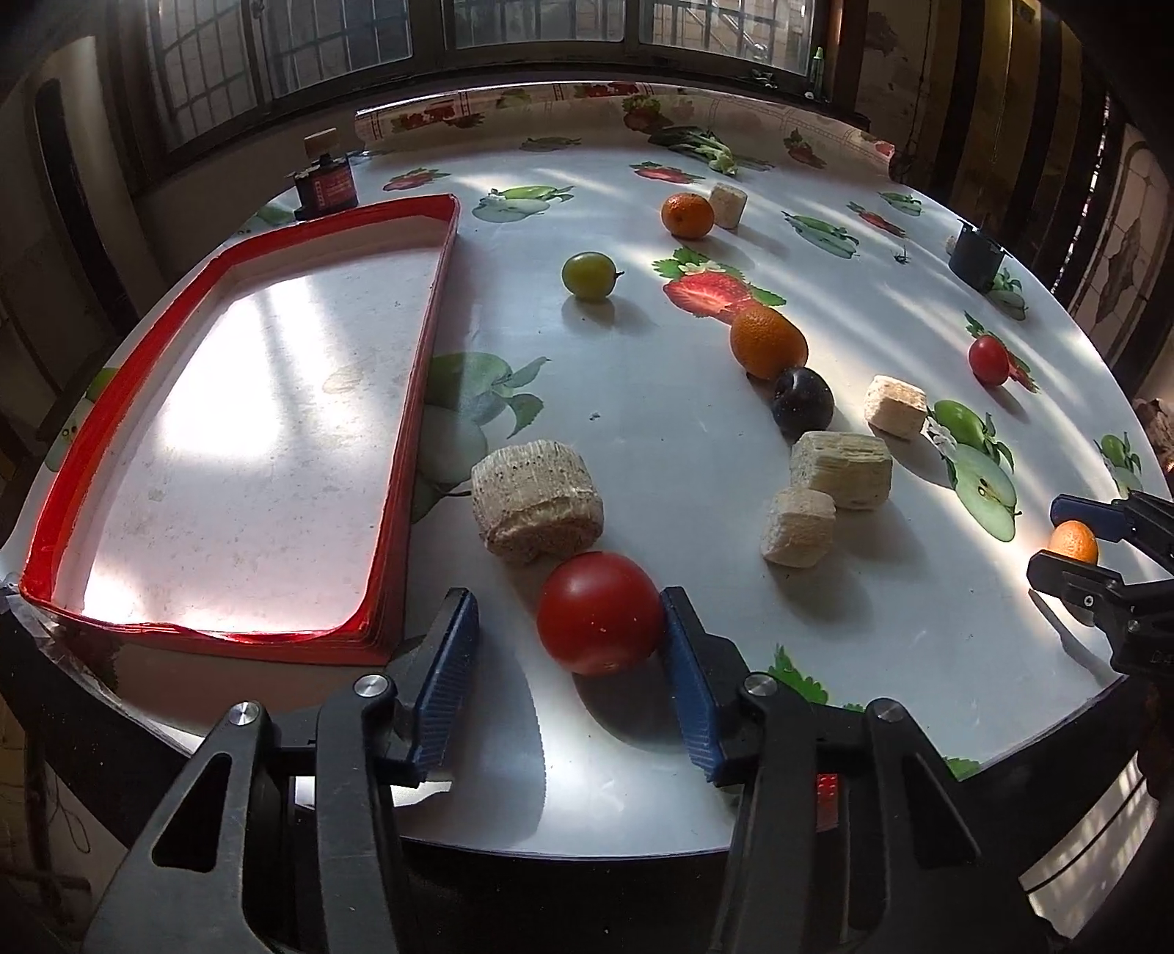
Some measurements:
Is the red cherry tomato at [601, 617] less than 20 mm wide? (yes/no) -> No
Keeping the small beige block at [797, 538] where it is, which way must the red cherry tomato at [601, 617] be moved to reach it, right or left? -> Right
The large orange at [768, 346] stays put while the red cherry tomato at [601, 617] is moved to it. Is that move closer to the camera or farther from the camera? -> Farther
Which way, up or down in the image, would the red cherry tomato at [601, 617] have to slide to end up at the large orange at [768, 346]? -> Up
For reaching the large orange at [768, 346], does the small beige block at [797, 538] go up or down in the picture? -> Up
